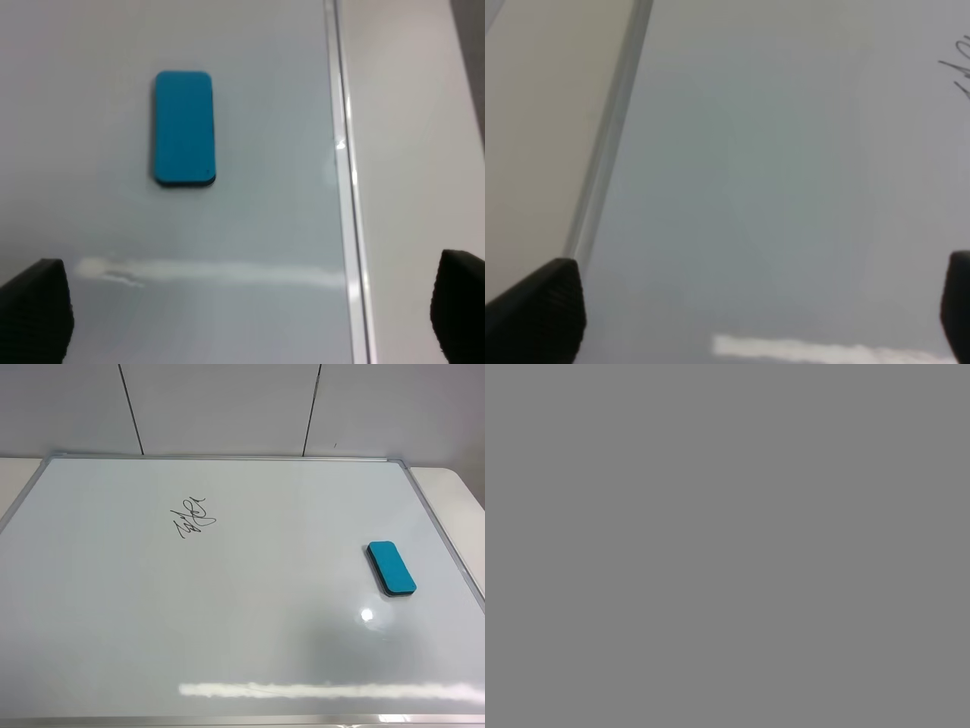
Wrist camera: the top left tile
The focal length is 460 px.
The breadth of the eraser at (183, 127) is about 5.2 cm.
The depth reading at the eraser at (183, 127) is 40.4 cm.
